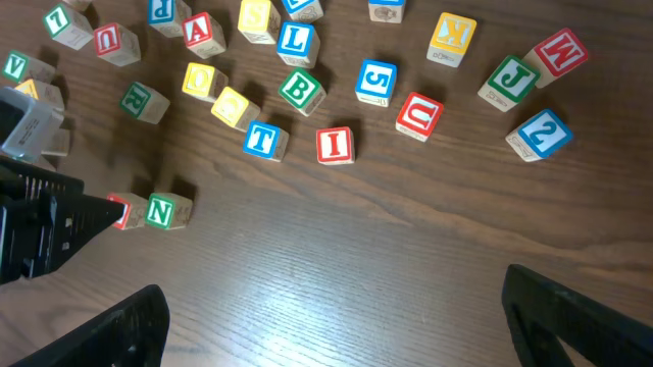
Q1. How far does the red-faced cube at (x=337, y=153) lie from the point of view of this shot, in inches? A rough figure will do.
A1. 11 inches

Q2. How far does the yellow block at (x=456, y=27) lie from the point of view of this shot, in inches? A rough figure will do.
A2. 11 inches

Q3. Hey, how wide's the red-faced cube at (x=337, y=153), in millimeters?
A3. 31 millimeters

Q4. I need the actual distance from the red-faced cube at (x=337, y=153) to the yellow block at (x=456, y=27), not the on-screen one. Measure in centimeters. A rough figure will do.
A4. 14 centimeters

